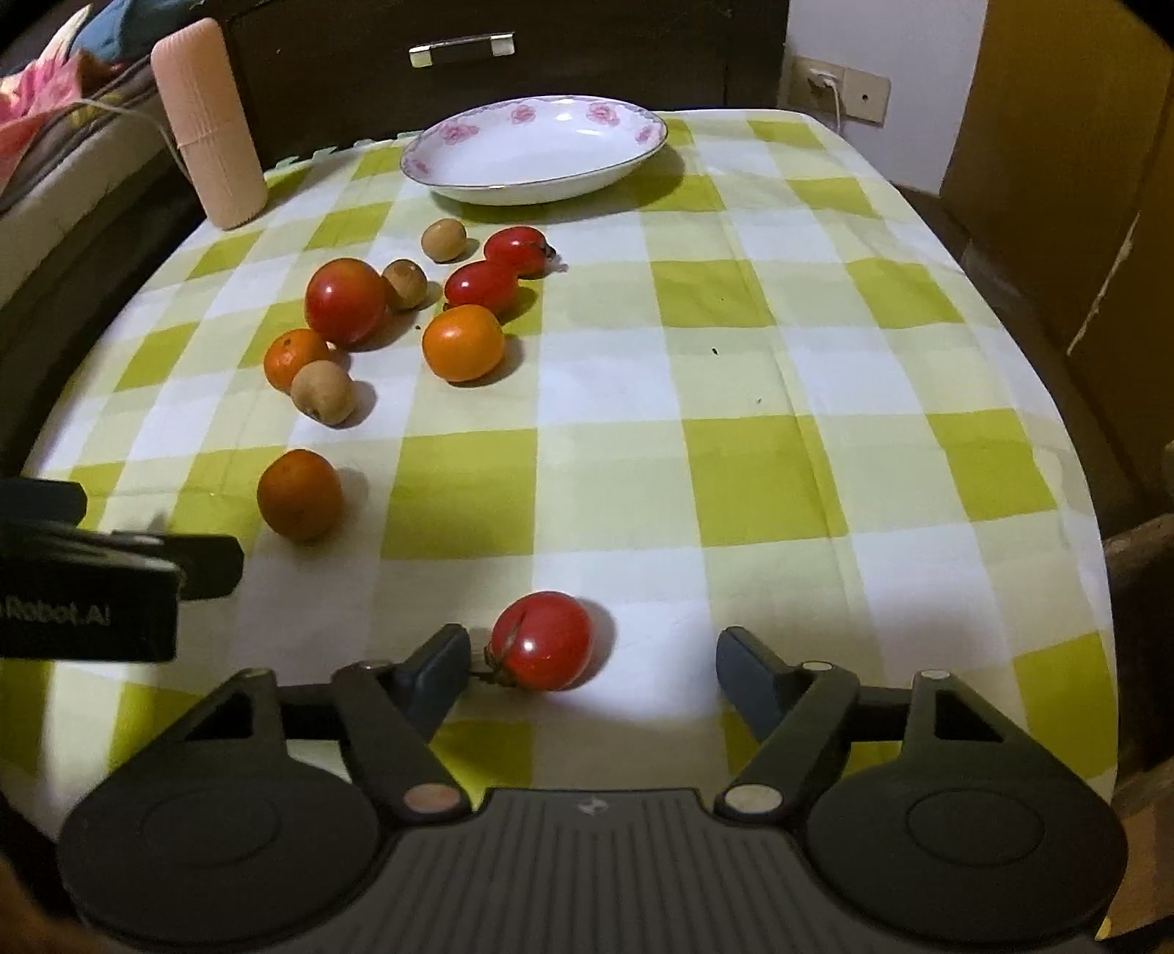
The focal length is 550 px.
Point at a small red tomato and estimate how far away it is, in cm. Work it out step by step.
Pixel: (544, 641)
Opposite edges: (492, 628), (592, 652)
Size in pixels = √((592 − 492)² + (652 − 628)²) = 103 px
Actual size ≈ 2.8 cm
Depth = focal length × actual size ÷ size in pixels = 550 × 2.8 ÷ 103 = 15.0 cm
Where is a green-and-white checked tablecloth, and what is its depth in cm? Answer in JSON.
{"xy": [734, 412], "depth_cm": 21.2}
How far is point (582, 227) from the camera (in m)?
0.290
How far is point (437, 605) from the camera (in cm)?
17.3
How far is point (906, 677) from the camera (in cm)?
15.2
